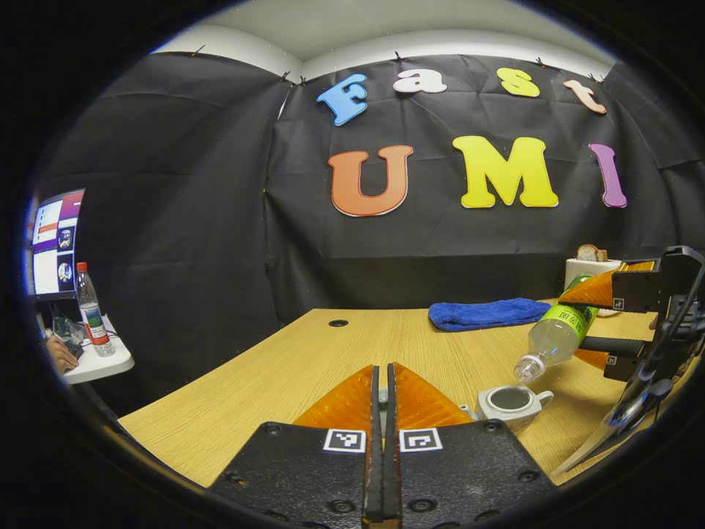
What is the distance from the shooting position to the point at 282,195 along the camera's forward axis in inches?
33.42

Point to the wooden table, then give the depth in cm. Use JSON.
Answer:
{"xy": [293, 367], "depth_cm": 37.2}

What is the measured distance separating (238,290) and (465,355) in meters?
0.740

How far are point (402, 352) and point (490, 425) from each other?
1.245ft

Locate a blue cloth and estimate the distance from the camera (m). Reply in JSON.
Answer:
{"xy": [484, 314], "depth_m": 0.511}

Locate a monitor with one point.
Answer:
[54,242]

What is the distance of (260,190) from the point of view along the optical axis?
2.797 feet

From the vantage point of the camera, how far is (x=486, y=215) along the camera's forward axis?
61.9 centimetres

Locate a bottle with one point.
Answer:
(87,308)

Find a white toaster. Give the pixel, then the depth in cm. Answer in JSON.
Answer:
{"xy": [582, 268], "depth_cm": 40.2}

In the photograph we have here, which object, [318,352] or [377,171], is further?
[377,171]

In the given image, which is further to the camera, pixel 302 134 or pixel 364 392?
pixel 302 134

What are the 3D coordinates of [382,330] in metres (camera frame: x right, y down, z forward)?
(0.072, 0.182, 0.548)

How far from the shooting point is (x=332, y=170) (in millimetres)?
812

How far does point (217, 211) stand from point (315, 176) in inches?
15.41

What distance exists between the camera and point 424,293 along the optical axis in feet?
2.298

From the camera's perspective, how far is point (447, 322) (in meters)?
0.501

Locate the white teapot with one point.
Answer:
(510, 400)

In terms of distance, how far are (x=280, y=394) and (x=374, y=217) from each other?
2.073ft

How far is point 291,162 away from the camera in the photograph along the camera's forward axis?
2.792 feet

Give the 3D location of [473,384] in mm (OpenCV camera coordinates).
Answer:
(169, 199, 264)

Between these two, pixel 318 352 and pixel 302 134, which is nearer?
pixel 318 352

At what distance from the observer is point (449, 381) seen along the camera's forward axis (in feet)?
0.943
